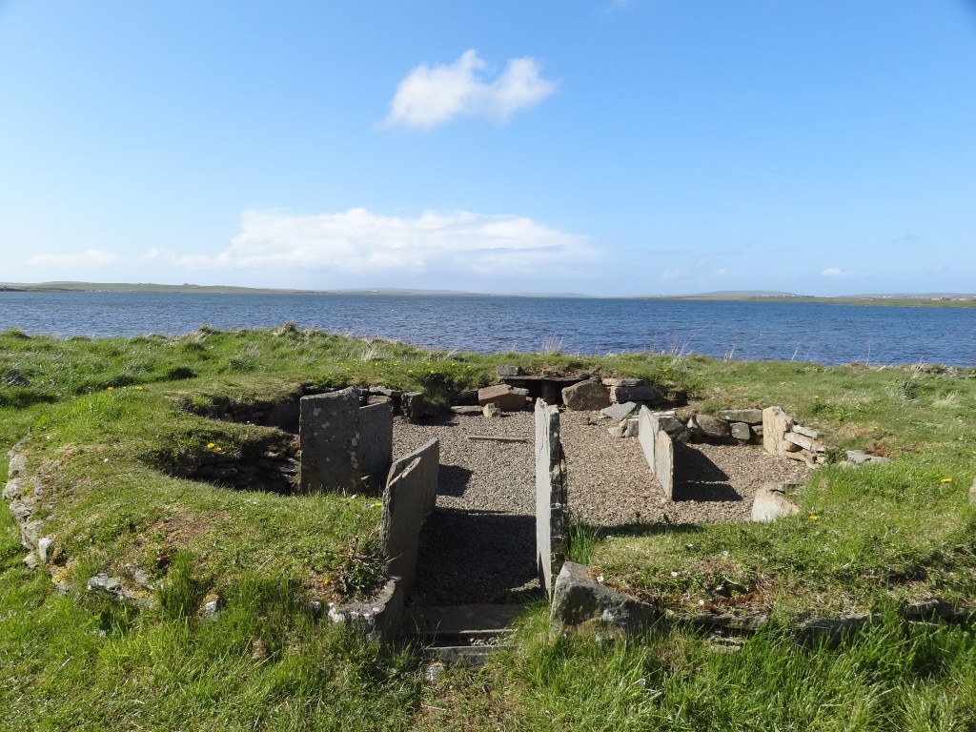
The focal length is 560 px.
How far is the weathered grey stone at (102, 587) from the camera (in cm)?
426.2
